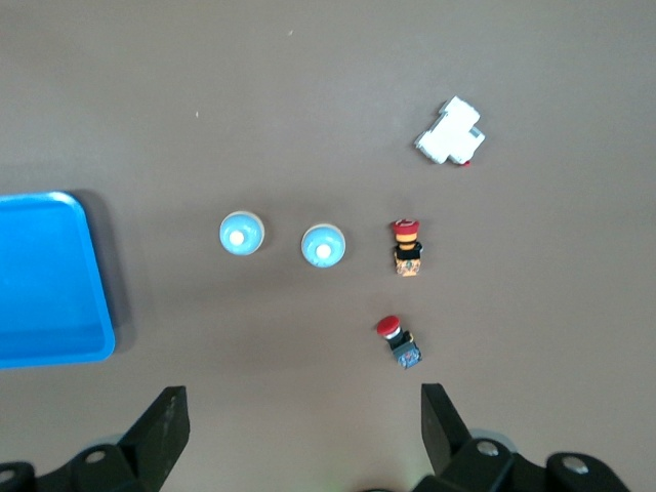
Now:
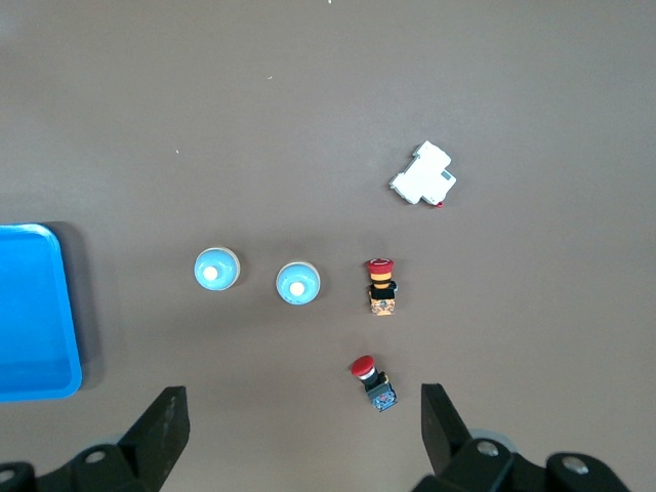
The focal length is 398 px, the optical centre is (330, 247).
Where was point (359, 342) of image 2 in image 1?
[384, 303]
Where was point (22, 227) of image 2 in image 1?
[45, 195]
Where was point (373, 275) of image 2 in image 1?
[398, 236]
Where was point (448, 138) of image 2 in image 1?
[476, 94]
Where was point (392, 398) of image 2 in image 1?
[416, 355]
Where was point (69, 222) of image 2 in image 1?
[91, 189]
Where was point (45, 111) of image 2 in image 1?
[59, 74]
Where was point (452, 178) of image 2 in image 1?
[481, 136]
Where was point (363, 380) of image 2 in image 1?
[388, 339]
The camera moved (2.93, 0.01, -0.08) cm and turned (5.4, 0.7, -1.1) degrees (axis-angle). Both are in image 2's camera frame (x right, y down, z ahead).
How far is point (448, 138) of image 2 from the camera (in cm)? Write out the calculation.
Match in image 1: (476, 94)
Lens distortion: small
Corrected for the turn = (476, 94) rotated by (-5.4, -0.7, 1.1) degrees = (469, 139)
Parallax in x = 469 - 448 = 21 px
Pixels from centre = 469 - 330 = 139 px
Depth = (focal length * move right - pixels from centre * move ahead) / parallax = (398 * 2.93 - 139 * (-0.08)) / 21 = (1166.14 - (-11.12)) / 21 = 1177.26 / 21 = 56.1 cm
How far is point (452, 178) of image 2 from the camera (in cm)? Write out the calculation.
Match in image 1: (481, 136)
Lens distortion: small
Corrected for the turn = (481, 136) rotated by (-5.4, -0.7, 1.1) degrees = (474, 179)
Parallax in x = 474 - 452 = 22 px
Pixels from centre = 474 - 330 = 144 px
Depth = (focal length * move right - pixels from centre * move ahead) / parallax = (398 * 2.93 - 144 * (-0.08)) / 22 = (1166.14 - (-11.52)) / 22 = 1177.66 / 22 = 53.5 cm
